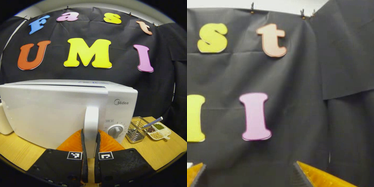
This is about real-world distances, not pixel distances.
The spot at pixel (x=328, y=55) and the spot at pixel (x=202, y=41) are 0.82 m apart.
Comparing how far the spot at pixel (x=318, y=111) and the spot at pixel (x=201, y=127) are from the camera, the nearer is the spot at pixel (x=201, y=127).
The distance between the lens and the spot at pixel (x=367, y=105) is 0.82 m.
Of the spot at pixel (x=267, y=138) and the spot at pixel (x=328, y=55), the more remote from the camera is the spot at pixel (x=328, y=55).
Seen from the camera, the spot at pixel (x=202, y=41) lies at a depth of 0.96 m.
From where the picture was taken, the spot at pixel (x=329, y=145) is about 1.06 m away.
